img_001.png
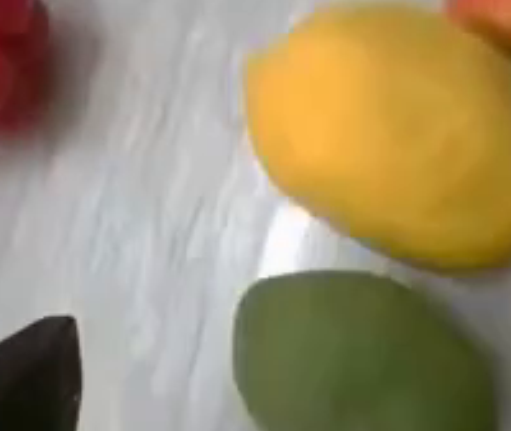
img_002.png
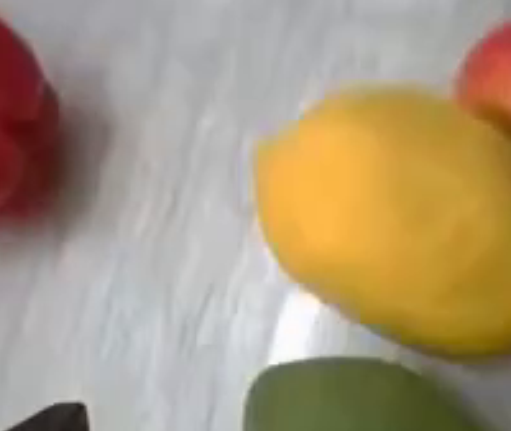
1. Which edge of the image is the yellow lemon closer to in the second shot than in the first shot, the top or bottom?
bottom
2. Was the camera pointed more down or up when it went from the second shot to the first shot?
down
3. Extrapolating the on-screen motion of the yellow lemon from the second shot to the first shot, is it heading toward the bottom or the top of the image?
the top
